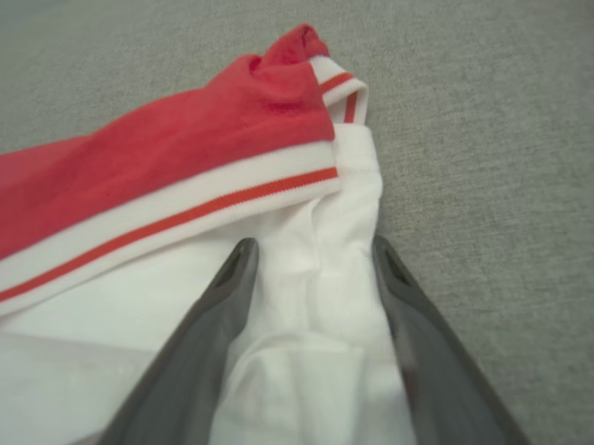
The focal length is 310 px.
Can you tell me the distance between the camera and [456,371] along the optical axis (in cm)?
6.2

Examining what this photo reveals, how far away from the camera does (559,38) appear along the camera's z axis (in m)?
0.112

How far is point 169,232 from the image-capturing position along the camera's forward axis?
102 millimetres

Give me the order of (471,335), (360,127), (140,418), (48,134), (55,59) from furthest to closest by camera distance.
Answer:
1. (55,59)
2. (48,134)
3. (360,127)
4. (471,335)
5. (140,418)

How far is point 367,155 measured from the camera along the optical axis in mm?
101

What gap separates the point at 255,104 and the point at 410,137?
0.179ft

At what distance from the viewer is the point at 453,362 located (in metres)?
0.064

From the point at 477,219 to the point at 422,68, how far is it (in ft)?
0.223

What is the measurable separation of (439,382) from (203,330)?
54 mm

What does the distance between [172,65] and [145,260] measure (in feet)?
0.373

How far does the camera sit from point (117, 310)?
0.328 ft

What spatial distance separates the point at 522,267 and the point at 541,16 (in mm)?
113

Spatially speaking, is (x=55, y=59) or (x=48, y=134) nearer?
(x=48, y=134)

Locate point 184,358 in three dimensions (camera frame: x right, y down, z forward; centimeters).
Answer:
(-2.4, 3.0, 6.6)

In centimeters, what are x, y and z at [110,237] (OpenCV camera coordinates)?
(-6.6, 0.5, 10.7)

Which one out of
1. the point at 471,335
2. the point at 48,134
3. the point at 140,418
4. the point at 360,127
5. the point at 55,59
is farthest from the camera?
the point at 55,59

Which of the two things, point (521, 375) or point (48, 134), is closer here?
point (521, 375)

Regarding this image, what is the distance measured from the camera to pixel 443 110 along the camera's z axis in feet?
0.356

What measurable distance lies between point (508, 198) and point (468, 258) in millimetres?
23

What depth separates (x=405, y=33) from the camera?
5.16 inches

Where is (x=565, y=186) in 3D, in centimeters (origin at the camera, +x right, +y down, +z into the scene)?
(8.0, -1.1, 8.8)

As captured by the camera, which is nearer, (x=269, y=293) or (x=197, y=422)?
(x=197, y=422)

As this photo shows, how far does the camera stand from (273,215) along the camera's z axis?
3.92 inches
